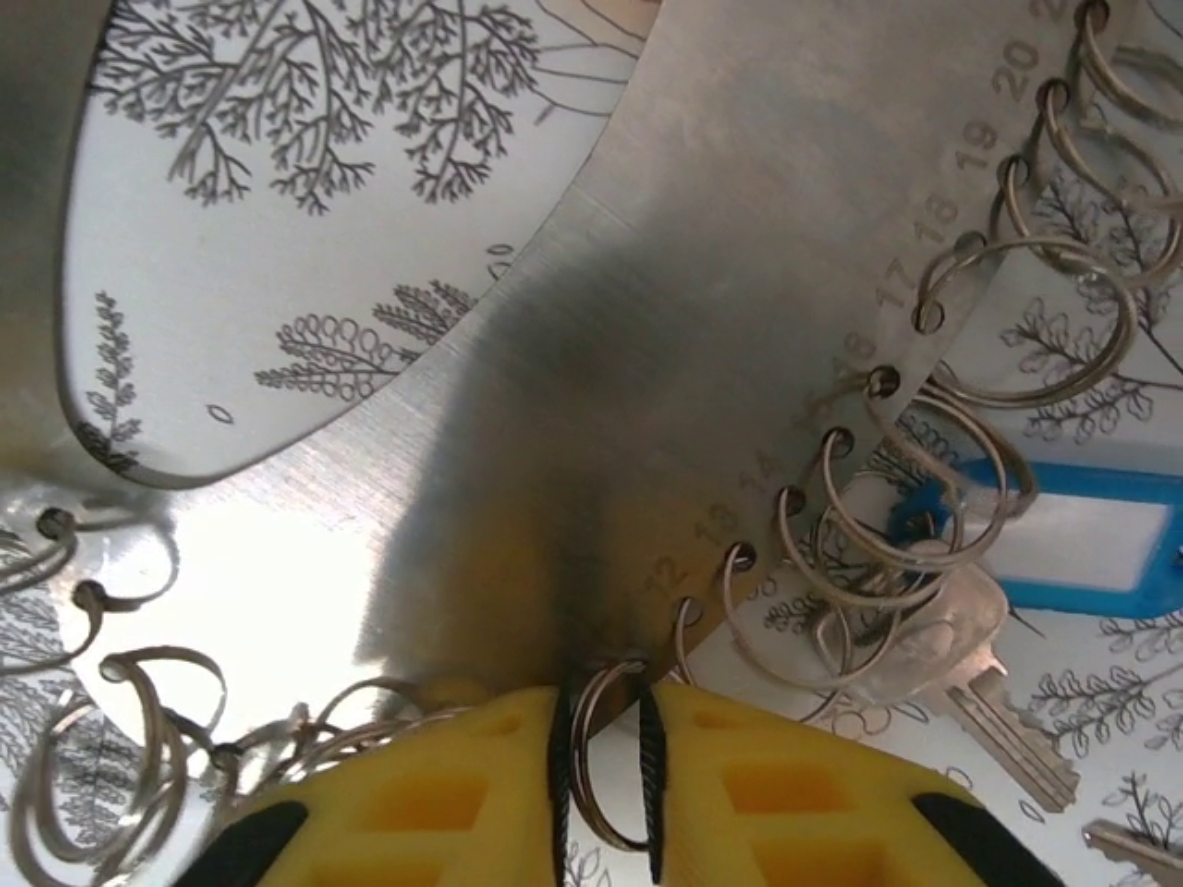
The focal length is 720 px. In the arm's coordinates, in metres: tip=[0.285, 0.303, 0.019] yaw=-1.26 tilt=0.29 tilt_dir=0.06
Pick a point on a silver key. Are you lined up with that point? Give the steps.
Silver key: pixel (1106, 836)
Where the gripper would land: (602, 698)
Offset right in the image: about 0.079 m
Offset up in the image: about -0.029 m
Image right, in the arm's axes = (cos(yaw), sin(yaw)) = (cos(-1.26), sin(-1.26)) = (0.306, -0.952)
Image up, in the arm's axes = (-sin(yaw), cos(yaw)) = (0.952, 0.306)
Move = offset right * image right + offset up * image up = 0.079 * (0.306, -0.952) + (-0.029) * (0.952, 0.306) = (-0.003, -0.084) m
New position = tip + move = (0.285, 0.303) + (-0.003, -0.084) = (0.282, 0.219) m
Length of the move = sqrt((-0.003)^2 + (-0.084)^2) = 0.084 m
Lined up (within 0.02 m)? 0.084 >= 0.02, so no
